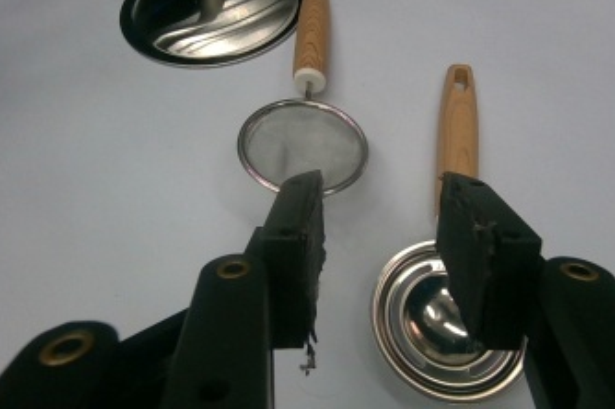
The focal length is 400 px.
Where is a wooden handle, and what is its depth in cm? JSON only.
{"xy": [312, 54], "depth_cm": 25.2}
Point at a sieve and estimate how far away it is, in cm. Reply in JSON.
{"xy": [301, 137], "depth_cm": 24.6}
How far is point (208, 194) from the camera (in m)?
0.23
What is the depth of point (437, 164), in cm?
22.8
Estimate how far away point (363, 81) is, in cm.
27.6
